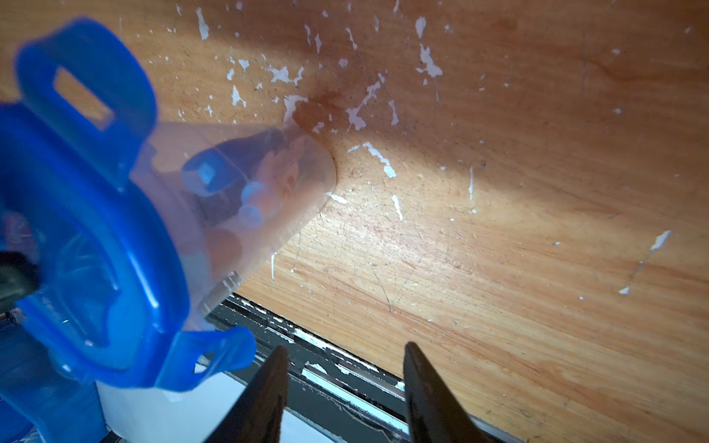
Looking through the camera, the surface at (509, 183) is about sixteen centimetres away.
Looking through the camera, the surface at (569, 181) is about fifteen centimetres away.
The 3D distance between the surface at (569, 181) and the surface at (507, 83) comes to seven centimetres.
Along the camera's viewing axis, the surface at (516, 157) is fifteen centimetres out.
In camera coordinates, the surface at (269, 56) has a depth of eighteen centimetres.
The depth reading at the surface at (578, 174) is fourteen centimetres.
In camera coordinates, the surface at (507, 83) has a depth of fourteen centimetres.
